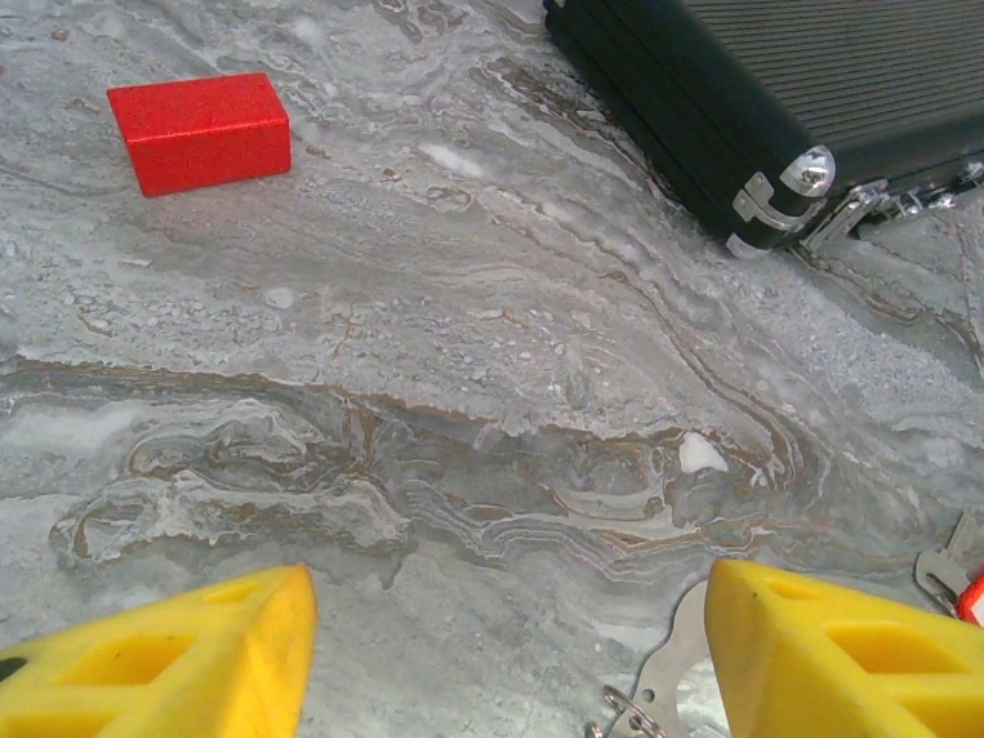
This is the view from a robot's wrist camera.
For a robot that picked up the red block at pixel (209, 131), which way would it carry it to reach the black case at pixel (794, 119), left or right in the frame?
right
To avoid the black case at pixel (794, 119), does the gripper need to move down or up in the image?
down
